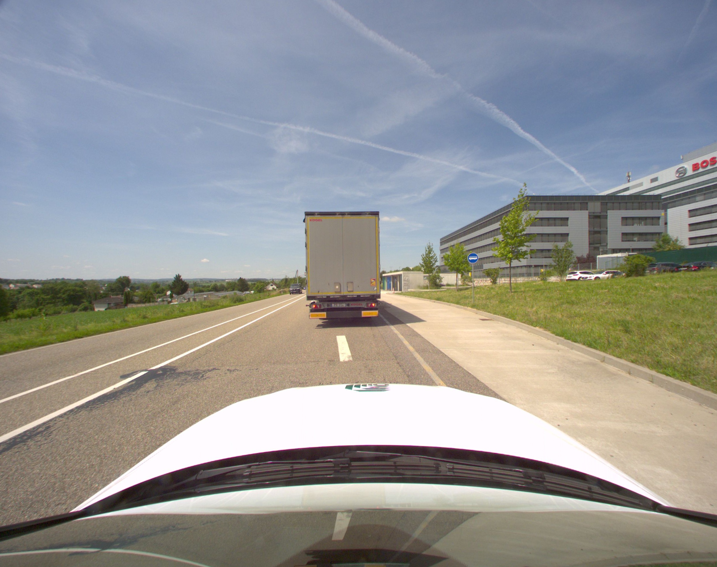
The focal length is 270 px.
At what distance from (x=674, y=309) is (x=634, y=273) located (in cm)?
2448

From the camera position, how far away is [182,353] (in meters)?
6.27

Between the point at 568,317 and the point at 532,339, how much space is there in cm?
199

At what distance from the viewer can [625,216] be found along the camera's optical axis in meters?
72.1

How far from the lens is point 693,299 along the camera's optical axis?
7.89 metres

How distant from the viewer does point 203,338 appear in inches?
314

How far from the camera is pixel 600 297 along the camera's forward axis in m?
10.0

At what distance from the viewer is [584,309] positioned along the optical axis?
28.1ft

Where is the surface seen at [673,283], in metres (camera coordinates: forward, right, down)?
(12.92, 14.92, 0.07)

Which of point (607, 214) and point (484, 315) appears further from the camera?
point (607, 214)

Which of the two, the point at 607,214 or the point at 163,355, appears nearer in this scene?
the point at 163,355

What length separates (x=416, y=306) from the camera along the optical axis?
54.0 ft

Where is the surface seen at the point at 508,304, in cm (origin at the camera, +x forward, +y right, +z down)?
(1231, 665, 104)

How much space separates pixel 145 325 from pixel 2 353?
509cm

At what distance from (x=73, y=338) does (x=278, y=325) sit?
667 cm

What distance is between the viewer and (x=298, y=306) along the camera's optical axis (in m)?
19.4

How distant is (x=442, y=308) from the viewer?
15.4 metres

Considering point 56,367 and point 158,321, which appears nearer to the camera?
point 56,367

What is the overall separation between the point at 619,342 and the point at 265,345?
7.62 meters

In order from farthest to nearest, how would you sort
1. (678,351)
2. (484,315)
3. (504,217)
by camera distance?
(504,217)
(484,315)
(678,351)

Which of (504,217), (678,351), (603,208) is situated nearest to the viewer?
(678,351)

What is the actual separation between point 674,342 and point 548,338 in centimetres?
225

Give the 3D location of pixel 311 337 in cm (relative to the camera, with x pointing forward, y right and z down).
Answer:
(764, -149, 157)
